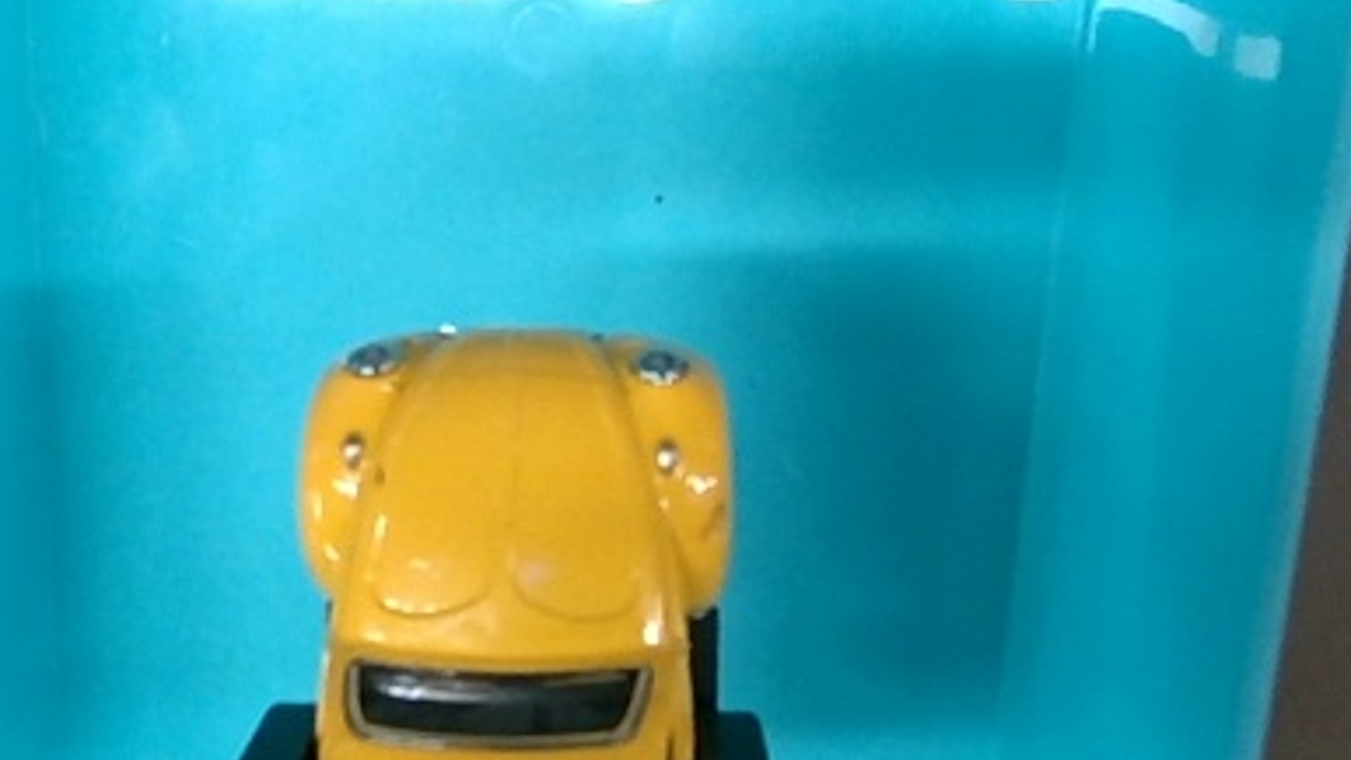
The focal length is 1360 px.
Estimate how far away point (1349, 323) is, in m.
0.283
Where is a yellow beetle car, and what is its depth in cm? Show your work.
Position in the image: (519, 495)
Endpoints: (320, 737), (691, 741)
Size in the image = √((691 − 320)² + (741 − 737)²) = 371 px
Actual size ≈ 3.6 cm
Distance from the camera = focal length × actual size ÷ size in the image = 1360 × 3.6 ÷ 371 = 13.2 cm
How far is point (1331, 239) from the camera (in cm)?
18.5
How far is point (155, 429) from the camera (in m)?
0.302
